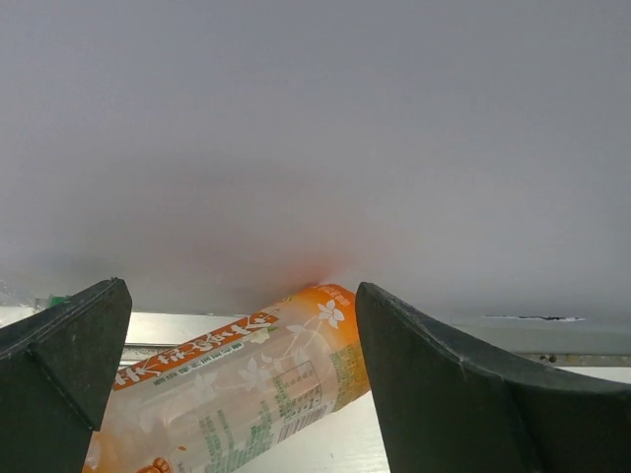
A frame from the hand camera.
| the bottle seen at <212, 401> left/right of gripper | left |
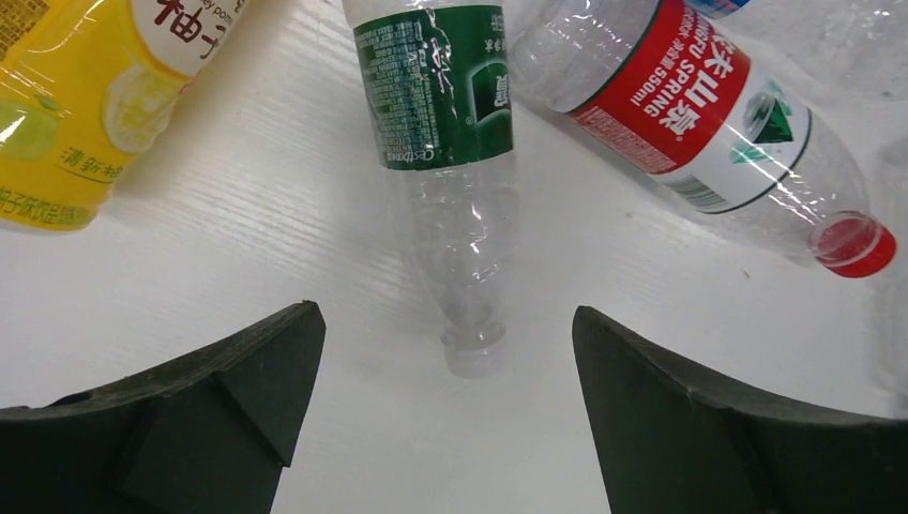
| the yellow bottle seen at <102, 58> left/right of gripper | left |
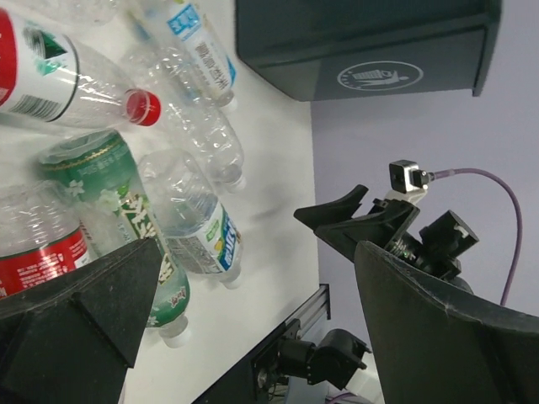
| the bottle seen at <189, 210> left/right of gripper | left |
